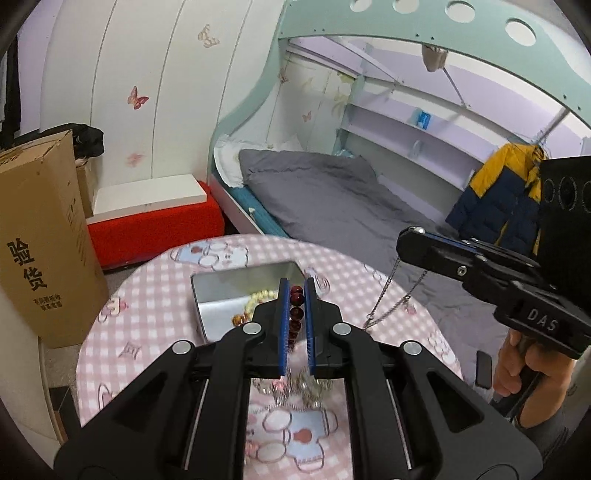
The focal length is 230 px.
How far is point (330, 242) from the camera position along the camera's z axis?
870 mm

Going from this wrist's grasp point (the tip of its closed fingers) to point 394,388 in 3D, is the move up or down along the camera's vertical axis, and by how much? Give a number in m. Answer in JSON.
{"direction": "down", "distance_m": 0.020}

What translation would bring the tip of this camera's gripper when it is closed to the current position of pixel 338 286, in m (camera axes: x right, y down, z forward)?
(0.072, 0.068, 0.255)

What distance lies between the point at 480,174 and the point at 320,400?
133.0 cm

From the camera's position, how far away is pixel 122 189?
97.4 cm

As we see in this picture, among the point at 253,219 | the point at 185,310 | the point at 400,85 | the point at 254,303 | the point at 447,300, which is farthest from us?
the point at 400,85

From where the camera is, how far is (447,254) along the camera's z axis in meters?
0.098

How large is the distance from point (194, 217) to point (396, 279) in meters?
0.992

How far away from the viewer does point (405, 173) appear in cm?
156.6

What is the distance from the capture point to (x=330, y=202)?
3.737 feet

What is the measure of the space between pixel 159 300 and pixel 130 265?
1079 millimetres

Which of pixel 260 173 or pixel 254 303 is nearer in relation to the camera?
pixel 254 303

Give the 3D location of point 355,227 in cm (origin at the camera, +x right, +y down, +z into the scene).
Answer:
(25.8, 0.0, 99.6)

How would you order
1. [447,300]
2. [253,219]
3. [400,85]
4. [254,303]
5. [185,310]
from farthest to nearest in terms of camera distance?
[400,85], [253,219], [447,300], [254,303], [185,310]

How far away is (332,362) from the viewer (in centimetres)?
6.6

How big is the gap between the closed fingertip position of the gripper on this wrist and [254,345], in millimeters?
61

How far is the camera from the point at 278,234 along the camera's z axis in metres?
0.947

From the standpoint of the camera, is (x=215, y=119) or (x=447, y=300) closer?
(x=447, y=300)

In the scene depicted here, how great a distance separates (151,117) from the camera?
0.953 metres

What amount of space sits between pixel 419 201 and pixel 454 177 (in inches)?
13.22

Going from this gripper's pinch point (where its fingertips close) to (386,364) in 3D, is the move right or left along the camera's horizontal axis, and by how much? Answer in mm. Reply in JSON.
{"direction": "right", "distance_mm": 31}

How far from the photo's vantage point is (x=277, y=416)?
0.184m

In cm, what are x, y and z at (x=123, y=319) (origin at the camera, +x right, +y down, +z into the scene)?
(-22.6, 12.0, 21.5)

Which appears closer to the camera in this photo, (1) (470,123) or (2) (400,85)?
(1) (470,123)

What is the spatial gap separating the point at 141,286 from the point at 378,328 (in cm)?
36.7

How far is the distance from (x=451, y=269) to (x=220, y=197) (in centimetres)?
130.4

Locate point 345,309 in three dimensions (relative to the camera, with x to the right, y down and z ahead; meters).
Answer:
(0.077, 0.131, 0.344)
